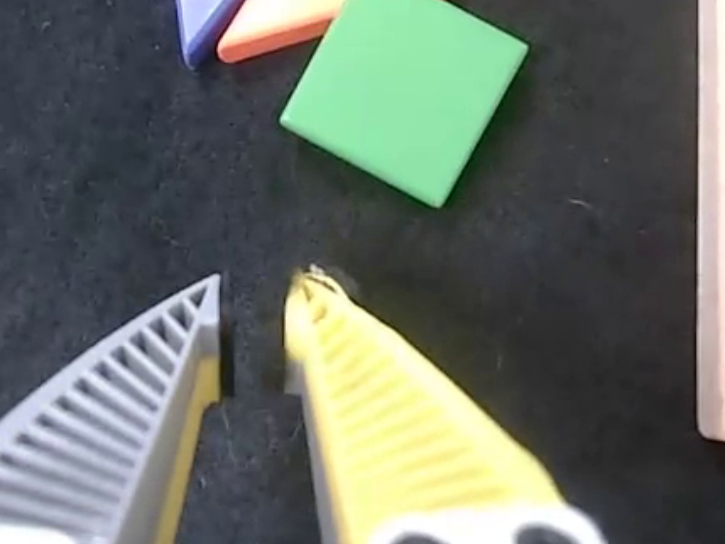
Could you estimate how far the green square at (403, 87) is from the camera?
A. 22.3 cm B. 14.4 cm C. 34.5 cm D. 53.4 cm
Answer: B.
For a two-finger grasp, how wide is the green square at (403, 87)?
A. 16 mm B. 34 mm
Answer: B.
